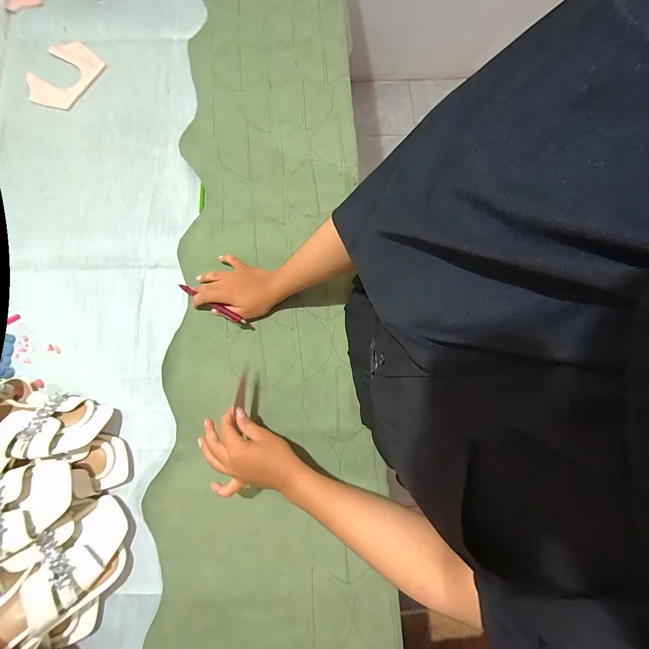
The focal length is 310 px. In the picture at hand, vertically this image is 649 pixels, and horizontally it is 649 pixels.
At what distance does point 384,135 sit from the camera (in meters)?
1.524

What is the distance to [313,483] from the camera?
0.361 m

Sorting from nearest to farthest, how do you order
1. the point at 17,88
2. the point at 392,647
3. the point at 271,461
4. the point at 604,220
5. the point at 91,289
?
the point at 604,220
the point at 271,461
the point at 392,647
the point at 91,289
the point at 17,88

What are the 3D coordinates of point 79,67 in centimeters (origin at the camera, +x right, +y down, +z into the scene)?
(-49.6, -51.8, 61.5)

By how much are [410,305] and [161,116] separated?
26.17 inches

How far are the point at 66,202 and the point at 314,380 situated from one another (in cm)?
54.9

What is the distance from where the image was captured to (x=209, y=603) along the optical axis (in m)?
0.433

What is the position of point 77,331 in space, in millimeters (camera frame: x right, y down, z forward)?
(-412, 12, 506)

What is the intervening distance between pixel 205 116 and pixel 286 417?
0.585 m

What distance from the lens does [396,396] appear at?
0.796 ft

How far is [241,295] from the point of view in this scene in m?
0.485

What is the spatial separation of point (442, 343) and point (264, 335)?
14.29 inches

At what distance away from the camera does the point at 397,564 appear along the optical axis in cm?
30.2

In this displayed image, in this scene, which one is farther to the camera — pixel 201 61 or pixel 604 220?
pixel 201 61

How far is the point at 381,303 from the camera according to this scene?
0.802ft

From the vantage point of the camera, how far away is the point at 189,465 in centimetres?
46.7

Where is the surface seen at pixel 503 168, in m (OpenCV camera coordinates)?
(0.099, -0.087, 0.173)

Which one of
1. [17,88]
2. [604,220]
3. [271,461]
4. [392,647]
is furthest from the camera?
[17,88]

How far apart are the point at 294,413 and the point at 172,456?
0.652 ft

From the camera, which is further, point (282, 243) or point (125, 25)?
point (125, 25)

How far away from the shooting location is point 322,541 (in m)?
0.448

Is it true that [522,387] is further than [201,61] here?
No

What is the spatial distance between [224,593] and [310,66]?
920 millimetres
